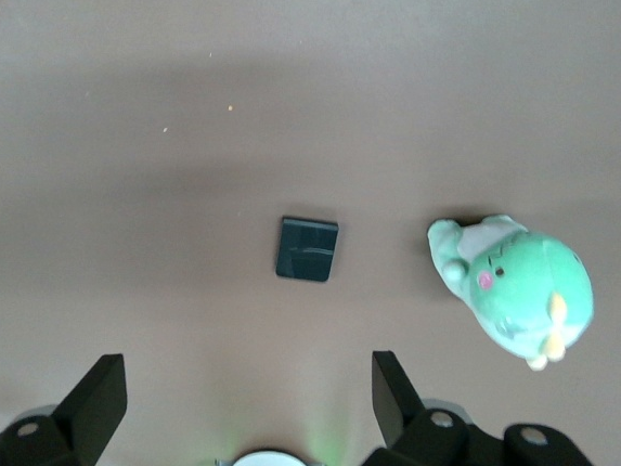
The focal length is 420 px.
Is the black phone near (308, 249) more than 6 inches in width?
No.

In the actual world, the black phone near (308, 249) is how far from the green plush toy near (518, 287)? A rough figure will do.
Around 10 inches, point to point.

